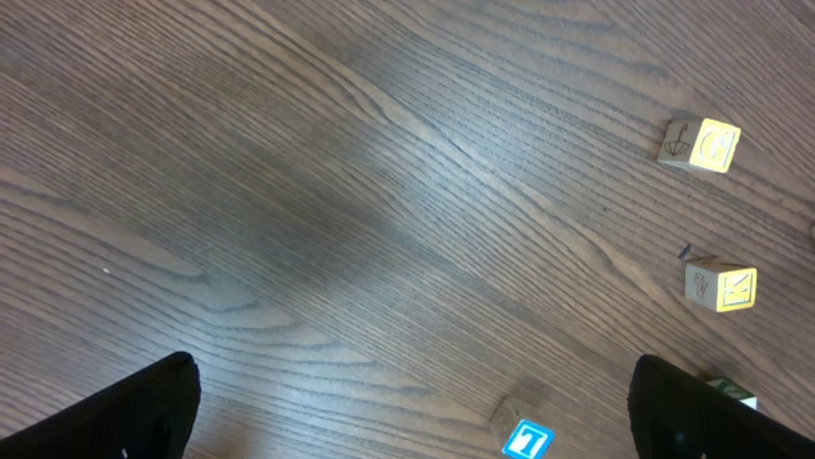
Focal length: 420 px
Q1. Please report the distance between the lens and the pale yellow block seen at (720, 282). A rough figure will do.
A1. 29 centimetres

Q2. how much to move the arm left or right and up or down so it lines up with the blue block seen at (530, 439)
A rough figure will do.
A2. 9 centimetres right; 19 centimetres down

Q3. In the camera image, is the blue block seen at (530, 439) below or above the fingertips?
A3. below

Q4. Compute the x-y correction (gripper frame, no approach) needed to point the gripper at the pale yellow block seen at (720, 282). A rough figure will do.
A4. 22 centimetres right; 9 centimetres down

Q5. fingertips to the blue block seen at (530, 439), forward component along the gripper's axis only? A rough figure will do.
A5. 13 centimetres

